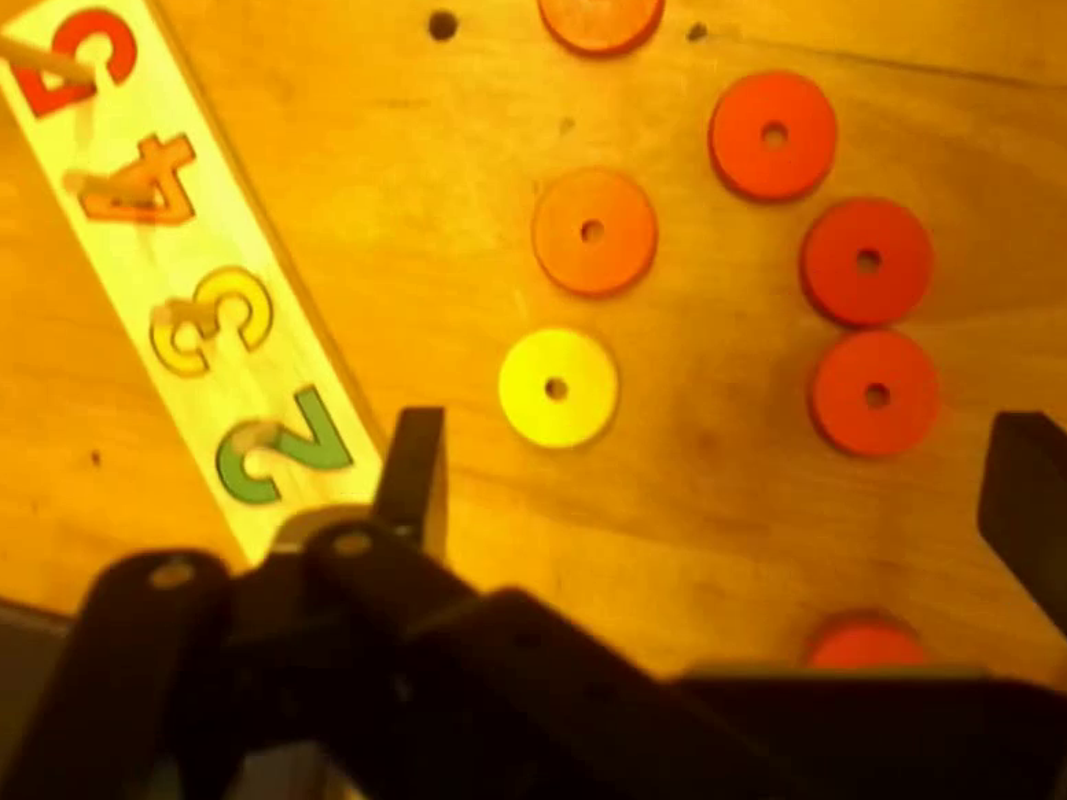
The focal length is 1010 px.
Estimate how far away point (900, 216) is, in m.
0.287
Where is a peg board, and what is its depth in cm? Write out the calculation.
Pixel: (184, 238)
Opposite edges: (109, 297), (264, 216)
Size in the image = √((264 - 109)² + (297 - 216)²) = 175 px
Actual size ≈ 5.6 cm
Distance = focal length · actual size / size in the image = 1010 · 5.6 / 175 = 32.3 cm
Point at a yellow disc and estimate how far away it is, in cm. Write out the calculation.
Pixel: (559, 417)
Opposite edges: (558, 328), (558, 448)
Size in the image = 448 - 328 = 120 px
Actual size ≈ 3.6 cm
Distance = focal length · actual size / size in the image = 1010 · 3.6 / 120 = 30.3 cm
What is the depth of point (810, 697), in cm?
9.3
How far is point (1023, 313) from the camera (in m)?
0.294
